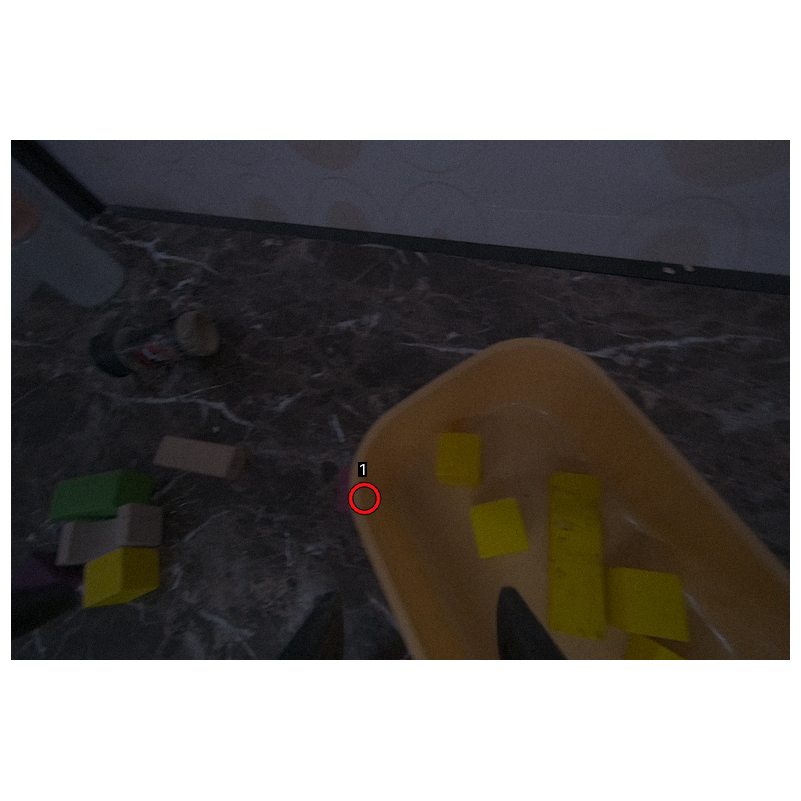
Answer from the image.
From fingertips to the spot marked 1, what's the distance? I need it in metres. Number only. 0.100
